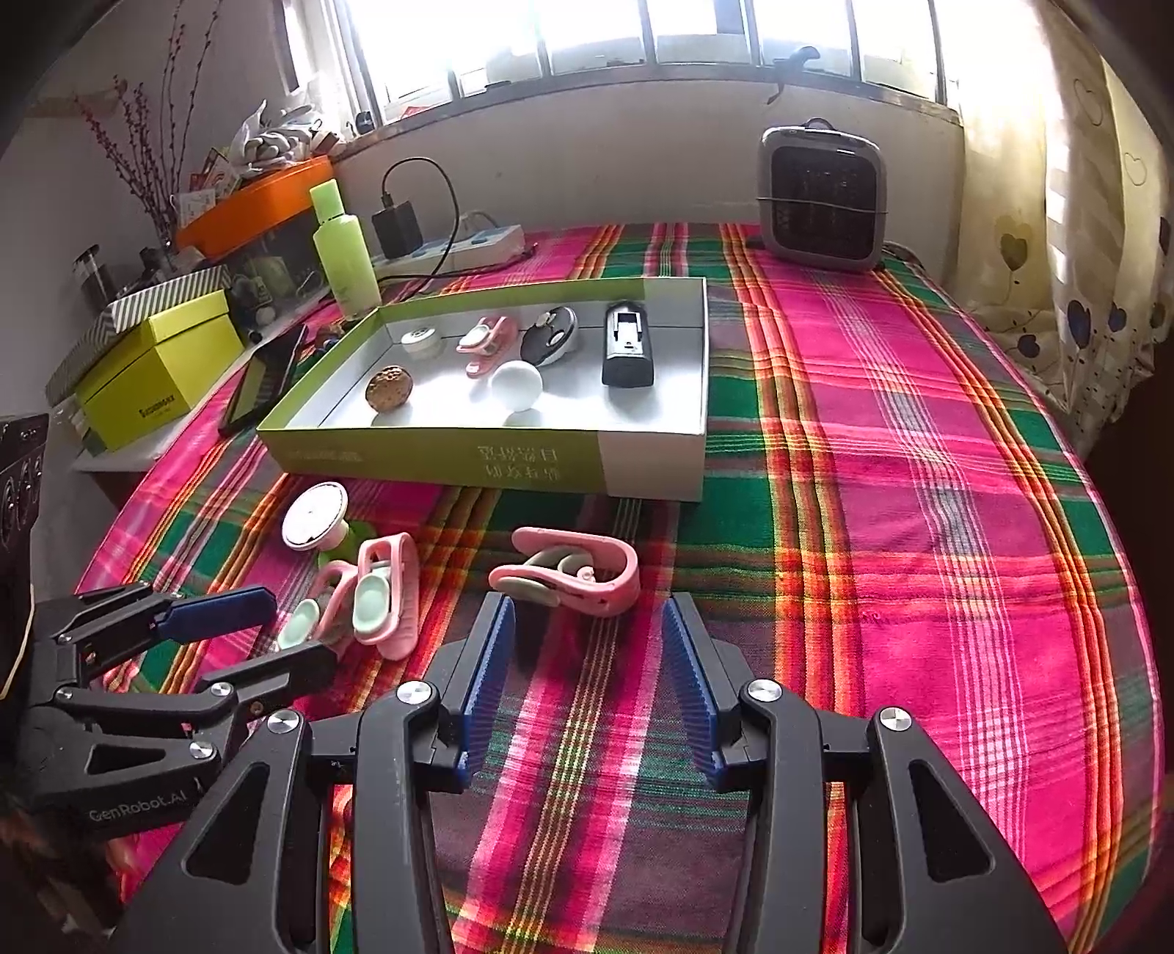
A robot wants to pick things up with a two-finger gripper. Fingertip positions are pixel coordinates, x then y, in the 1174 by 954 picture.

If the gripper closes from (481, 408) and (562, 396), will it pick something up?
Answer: Yes

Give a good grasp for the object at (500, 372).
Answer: [[463, 410], [583, 393]]

